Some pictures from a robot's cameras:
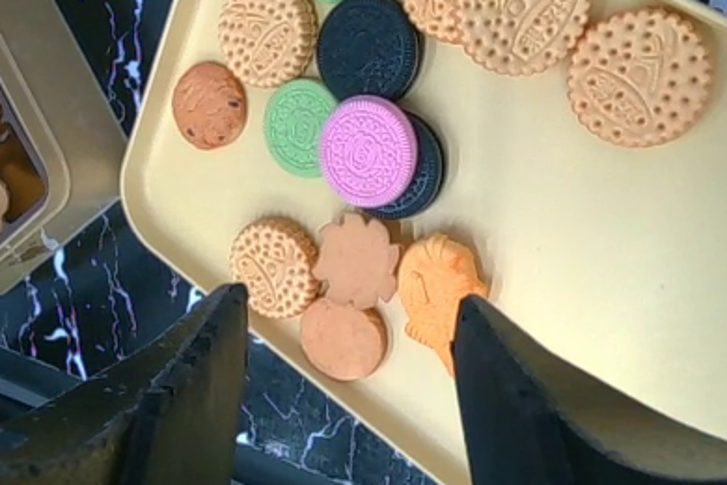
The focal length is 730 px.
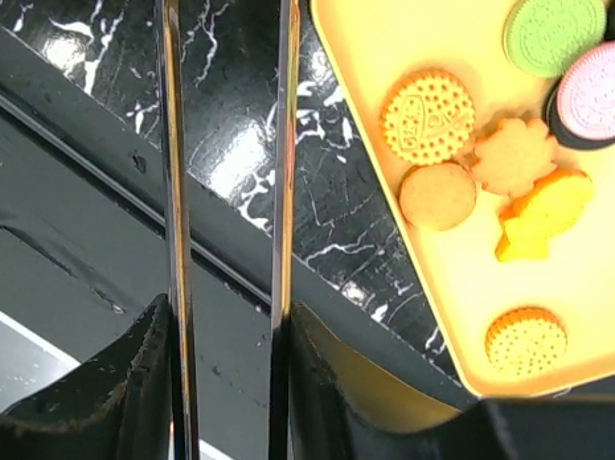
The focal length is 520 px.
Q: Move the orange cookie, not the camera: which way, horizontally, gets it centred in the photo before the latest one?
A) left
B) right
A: A
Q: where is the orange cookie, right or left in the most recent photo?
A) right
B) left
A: A
